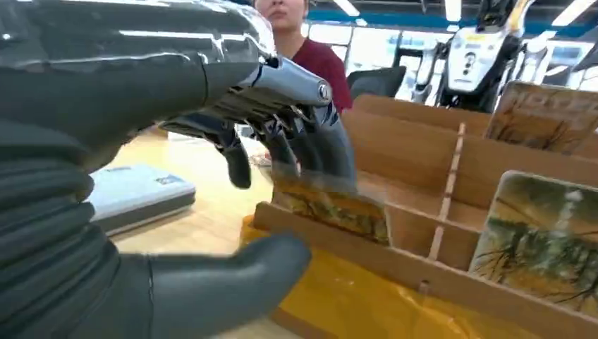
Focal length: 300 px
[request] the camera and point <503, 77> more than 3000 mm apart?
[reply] Nope.
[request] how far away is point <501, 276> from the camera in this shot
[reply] 142 mm.
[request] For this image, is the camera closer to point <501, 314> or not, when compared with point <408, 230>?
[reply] Yep.
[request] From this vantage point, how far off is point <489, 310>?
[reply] 124 mm.
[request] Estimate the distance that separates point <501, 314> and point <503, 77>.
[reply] 1555 mm.
